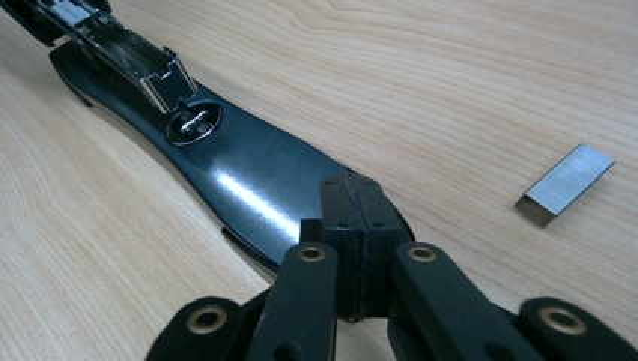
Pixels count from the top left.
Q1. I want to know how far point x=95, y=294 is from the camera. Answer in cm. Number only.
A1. 12.8

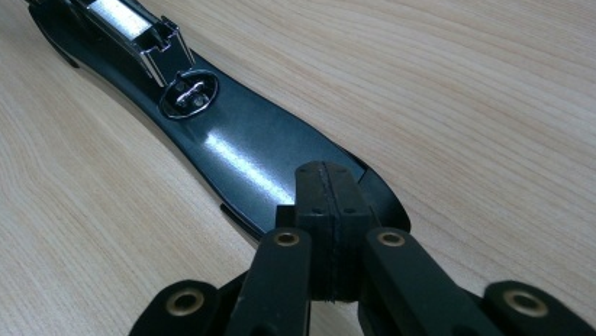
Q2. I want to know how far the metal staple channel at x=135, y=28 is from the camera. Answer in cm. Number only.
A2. 12.6

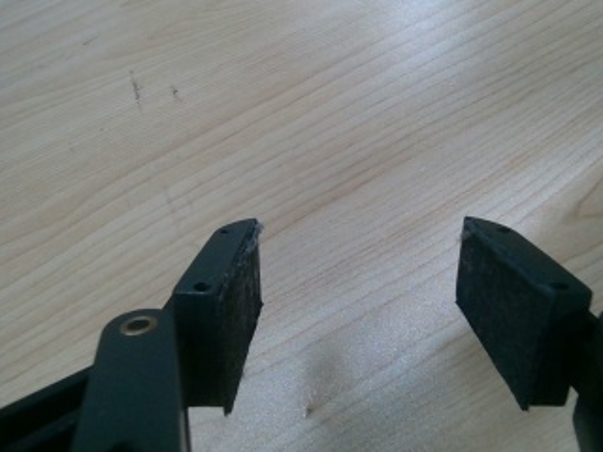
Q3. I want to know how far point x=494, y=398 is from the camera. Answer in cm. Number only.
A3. 12.3

